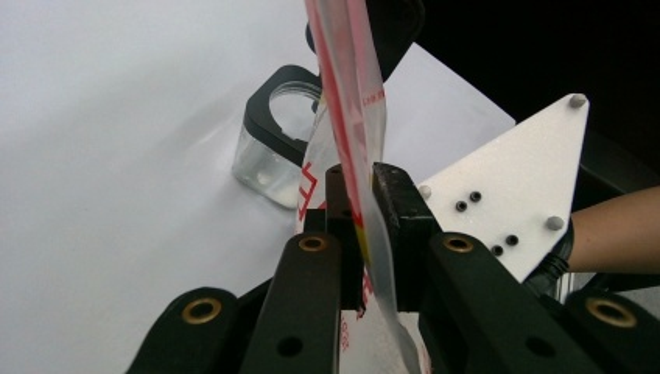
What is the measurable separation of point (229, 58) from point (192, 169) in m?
0.138

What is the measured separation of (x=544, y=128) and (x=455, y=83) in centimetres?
36.7

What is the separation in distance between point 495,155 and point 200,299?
0.126 meters

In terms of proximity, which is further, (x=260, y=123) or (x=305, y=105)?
(x=305, y=105)

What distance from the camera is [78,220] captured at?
230 mm

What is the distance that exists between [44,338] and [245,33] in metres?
0.322

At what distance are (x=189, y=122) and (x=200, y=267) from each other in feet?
0.427

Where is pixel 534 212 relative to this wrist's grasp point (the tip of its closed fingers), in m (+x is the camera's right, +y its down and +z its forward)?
(0.070, 0.008, 0.020)

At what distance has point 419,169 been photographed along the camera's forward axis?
0.375 meters

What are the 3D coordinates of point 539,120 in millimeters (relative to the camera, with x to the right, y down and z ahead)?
(88, -28, 141)

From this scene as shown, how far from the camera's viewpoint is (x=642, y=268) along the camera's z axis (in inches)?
10.35

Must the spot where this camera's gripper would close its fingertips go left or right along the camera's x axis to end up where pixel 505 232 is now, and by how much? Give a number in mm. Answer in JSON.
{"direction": "right", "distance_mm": 59}

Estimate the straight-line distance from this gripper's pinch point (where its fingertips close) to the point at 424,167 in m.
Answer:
0.284

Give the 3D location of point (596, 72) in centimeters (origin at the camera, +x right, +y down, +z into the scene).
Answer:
(60.6, -26.1, 76.1)

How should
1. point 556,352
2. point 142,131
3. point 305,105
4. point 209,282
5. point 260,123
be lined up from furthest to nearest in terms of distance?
point 305,105 → point 142,131 → point 209,282 → point 260,123 → point 556,352

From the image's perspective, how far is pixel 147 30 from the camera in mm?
327

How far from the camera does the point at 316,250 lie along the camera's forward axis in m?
0.073

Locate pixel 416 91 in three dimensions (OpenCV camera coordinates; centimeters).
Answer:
(11.1, -12.4, 43.7)

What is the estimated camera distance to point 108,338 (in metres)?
0.206

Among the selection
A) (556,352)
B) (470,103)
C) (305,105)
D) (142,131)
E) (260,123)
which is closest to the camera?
(556,352)

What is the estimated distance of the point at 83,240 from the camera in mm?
226

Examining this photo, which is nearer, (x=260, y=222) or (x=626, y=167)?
(x=260, y=222)

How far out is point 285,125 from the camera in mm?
336

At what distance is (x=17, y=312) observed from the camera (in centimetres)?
19.7

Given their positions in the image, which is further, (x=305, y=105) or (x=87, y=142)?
(x=305, y=105)

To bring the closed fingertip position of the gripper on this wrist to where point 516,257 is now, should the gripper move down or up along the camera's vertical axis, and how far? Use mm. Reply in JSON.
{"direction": "down", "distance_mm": 25}

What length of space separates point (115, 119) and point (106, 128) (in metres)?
0.011
